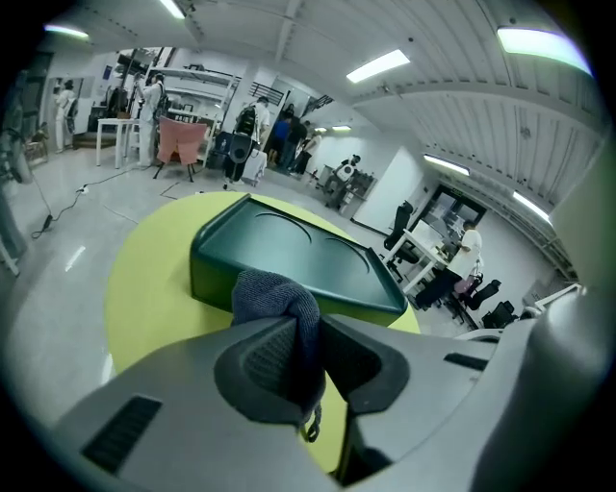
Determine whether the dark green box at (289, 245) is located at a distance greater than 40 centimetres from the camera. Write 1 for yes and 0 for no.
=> 0
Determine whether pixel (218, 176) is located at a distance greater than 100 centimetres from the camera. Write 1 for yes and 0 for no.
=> 1
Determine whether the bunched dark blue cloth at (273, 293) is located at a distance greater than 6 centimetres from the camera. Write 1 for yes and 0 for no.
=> 1
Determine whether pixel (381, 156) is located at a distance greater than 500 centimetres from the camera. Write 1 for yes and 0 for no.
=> 0
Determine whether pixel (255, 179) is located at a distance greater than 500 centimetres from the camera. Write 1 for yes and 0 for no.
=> 0
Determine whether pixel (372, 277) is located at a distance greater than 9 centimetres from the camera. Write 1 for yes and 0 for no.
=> 1
